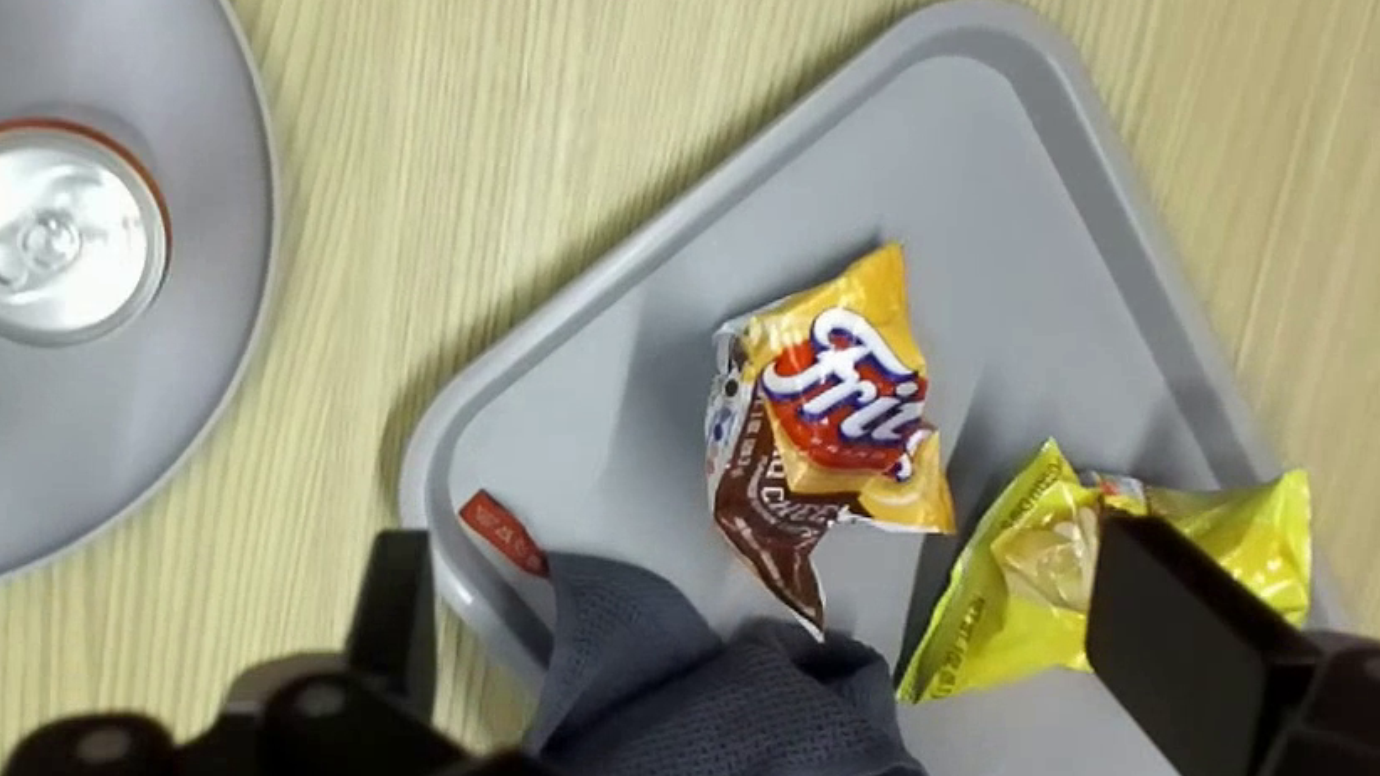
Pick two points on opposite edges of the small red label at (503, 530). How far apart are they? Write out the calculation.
Physical size ≈ 4.2 cm
Edge pixels: (467, 500), (548, 568)
Size in the image = √((548 - 467)² + (568 - 500)²) = 106 px
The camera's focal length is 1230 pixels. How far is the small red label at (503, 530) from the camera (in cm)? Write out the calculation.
Distance = focal length · physical size / size in the image = 1230 · 4.2 / 106 = 48.7 cm
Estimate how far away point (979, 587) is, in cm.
49.2
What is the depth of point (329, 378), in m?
0.430
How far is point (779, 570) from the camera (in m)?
0.452
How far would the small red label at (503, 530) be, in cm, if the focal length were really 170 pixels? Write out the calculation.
Distance = focal length · physical size / size in the image = 170 · 4.2 / 106 = 6.7 cm
